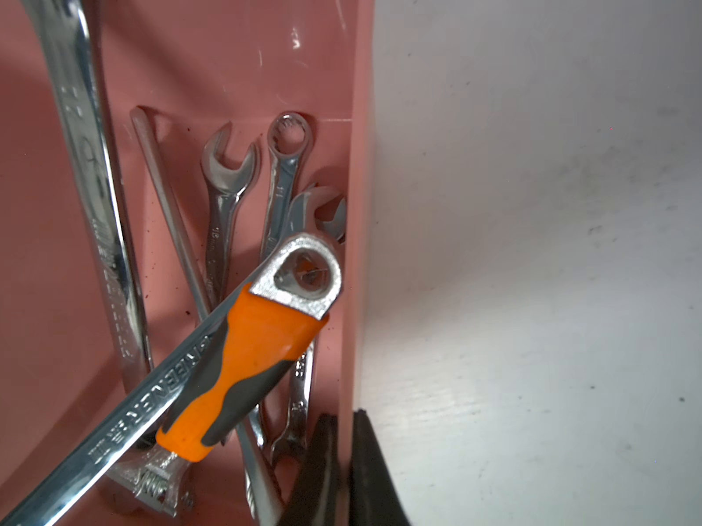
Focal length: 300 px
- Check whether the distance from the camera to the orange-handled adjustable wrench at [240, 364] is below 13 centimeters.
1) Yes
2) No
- 1
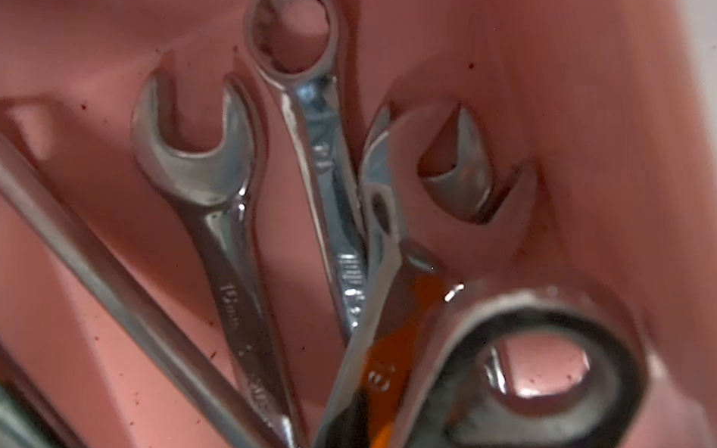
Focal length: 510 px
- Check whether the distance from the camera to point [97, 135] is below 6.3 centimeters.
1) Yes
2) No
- 2
